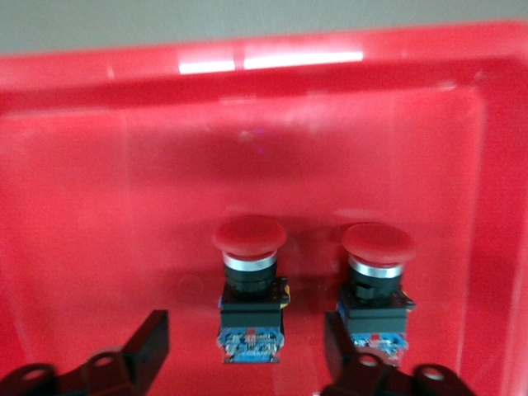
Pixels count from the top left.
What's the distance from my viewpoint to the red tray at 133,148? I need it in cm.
17.6
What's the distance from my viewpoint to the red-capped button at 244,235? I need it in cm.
17.3
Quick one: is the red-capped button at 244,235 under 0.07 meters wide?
Yes
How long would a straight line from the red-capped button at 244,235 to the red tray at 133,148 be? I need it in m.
0.078
